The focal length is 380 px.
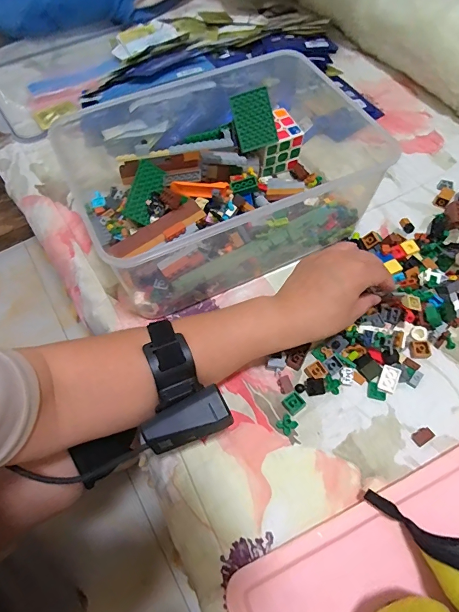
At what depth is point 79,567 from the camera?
0.69 m

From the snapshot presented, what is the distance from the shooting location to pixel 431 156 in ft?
1.74

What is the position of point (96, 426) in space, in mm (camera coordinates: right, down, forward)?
(-107, 96, 302)

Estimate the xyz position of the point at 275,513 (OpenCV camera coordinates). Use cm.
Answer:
(3.9, 17.6, 32.0)

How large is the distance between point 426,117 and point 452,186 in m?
0.16

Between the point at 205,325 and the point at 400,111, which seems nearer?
the point at 205,325

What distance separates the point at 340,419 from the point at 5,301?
970 millimetres

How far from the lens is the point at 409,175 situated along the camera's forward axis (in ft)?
1.72

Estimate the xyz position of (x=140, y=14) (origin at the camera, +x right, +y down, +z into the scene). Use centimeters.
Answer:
(-16.9, -55.3, 71.6)

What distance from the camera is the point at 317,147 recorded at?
551mm

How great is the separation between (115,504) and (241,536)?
0.52m

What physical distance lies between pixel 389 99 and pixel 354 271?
1.338ft

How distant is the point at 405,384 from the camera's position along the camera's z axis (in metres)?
0.37

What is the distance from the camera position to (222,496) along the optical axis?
1.082ft

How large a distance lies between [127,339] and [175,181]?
22.1cm

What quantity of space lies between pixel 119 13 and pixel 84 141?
0.33 m

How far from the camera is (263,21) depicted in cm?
70.7

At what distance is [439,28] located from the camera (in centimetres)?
52.6

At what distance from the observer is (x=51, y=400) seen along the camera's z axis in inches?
11.39

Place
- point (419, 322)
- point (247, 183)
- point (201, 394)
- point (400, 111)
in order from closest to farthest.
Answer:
point (201, 394) → point (419, 322) → point (247, 183) → point (400, 111)

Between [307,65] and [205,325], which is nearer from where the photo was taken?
[205,325]

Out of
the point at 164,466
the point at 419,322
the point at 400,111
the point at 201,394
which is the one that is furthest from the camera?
the point at 400,111
